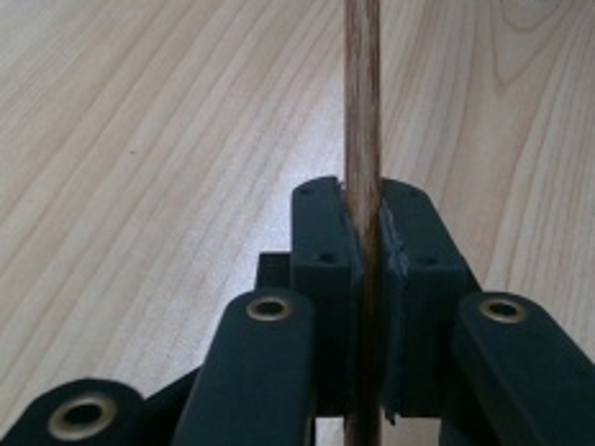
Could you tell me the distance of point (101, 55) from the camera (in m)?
0.209

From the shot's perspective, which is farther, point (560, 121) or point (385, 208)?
point (560, 121)

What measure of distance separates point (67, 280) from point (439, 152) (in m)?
0.115

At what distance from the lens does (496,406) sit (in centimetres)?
6.3

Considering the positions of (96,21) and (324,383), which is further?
(96,21)

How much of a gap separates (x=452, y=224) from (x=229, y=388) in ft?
0.354

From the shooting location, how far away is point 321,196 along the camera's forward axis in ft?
0.359

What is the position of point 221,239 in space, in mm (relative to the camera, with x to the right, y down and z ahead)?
(-22, 5, 162)

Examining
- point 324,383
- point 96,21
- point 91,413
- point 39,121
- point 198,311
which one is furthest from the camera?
point 96,21

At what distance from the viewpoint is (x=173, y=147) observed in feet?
0.597

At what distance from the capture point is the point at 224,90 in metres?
0.193

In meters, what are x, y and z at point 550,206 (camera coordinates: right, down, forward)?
(0.072, -0.005, 0.155)

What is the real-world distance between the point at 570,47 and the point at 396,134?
71 mm

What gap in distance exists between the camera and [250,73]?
19.6 cm

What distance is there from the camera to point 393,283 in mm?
86

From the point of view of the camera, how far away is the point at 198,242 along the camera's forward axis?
0.532ft

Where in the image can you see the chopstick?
(362, 80)
